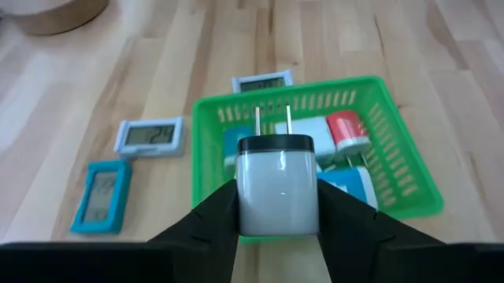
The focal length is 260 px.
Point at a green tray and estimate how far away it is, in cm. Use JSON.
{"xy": [409, 182], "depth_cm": 16.7}
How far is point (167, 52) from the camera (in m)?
0.314
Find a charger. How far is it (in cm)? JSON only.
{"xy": [277, 185], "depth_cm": 8.5}
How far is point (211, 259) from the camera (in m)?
0.061
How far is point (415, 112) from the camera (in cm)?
24.4
